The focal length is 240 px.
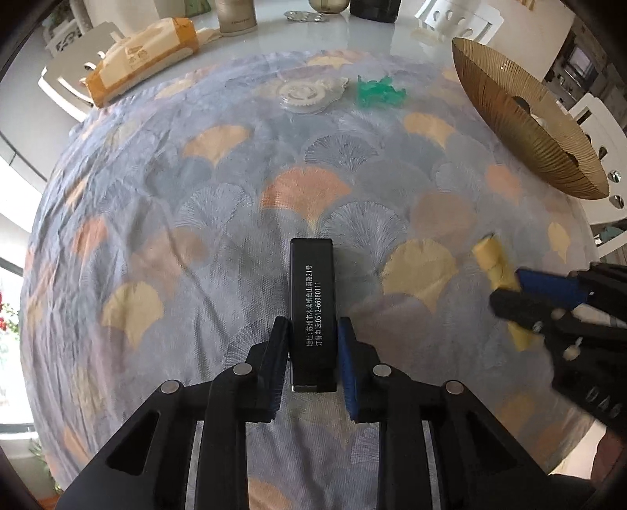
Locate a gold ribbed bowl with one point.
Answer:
(521, 117)

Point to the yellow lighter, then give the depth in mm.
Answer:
(491,260), 119 mm

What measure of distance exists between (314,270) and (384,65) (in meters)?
0.282

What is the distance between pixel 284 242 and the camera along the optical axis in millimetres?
142

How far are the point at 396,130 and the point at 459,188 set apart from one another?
0.236 ft

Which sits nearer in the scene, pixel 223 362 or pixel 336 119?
pixel 223 362

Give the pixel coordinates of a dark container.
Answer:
[374,10]

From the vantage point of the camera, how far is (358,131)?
173 millimetres

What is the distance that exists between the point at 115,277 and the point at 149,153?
0.115m

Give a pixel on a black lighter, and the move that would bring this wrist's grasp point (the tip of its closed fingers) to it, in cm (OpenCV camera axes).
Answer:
[312, 298], offset (0.1, -1.7, -1.1)

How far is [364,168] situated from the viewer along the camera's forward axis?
160 millimetres

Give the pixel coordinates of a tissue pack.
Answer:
(141, 59)

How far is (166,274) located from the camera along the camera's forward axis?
0.440ft

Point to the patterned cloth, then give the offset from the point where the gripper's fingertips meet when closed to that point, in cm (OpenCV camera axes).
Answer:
(219, 203), offset (-6.1, -7.4, 2.0)

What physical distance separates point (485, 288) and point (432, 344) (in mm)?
58

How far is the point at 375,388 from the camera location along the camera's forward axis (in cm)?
7.2

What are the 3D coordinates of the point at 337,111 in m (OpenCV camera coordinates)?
(0.024, -0.132, 0.180)

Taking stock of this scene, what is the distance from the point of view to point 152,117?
0.605 ft

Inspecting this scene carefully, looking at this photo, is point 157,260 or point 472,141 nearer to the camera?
point 157,260

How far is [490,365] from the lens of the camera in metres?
0.117

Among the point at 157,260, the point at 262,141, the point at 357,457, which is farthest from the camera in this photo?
the point at 262,141

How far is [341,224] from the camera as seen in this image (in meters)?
0.146

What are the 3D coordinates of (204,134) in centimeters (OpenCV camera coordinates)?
(-9.1, -10.9, 17.2)
